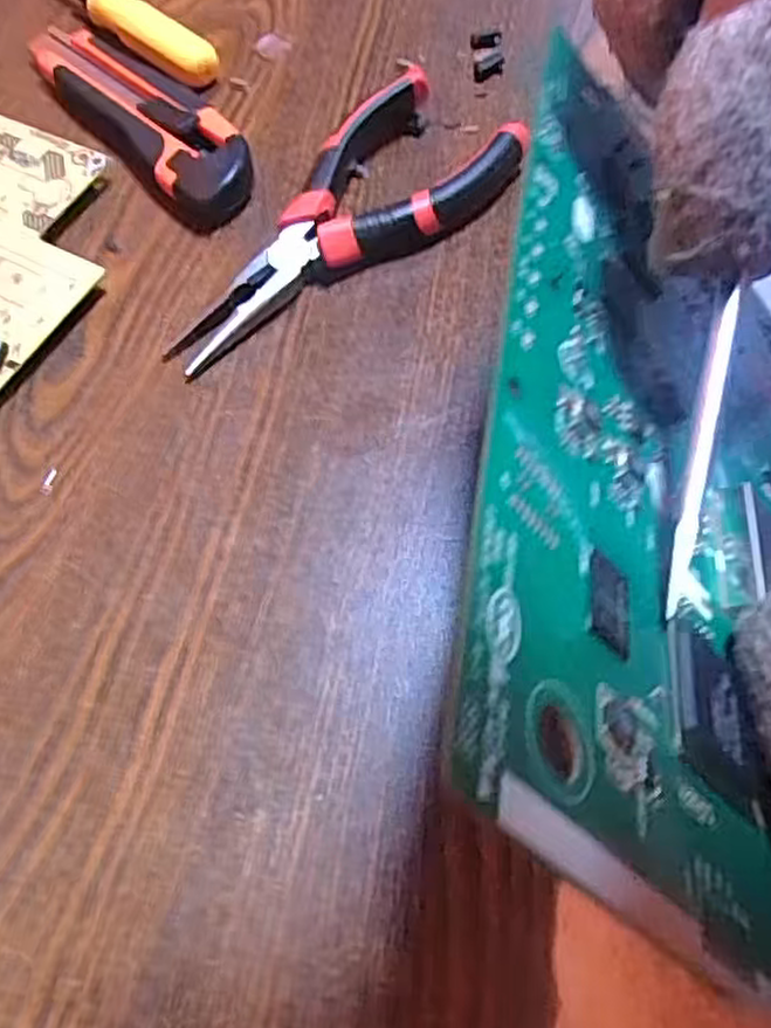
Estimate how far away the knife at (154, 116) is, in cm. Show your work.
Opposite edges: (50, 27), (240, 213)
Real size across the view ≈ 11.8 cm
Size in the image = √((240 - 50)² + (213 - 27)²) = 266 px
Focal length ≈ 850 px
Depth = focal length · real size / size in the image = 850 · 11.8 / 266 = 37.7 cm
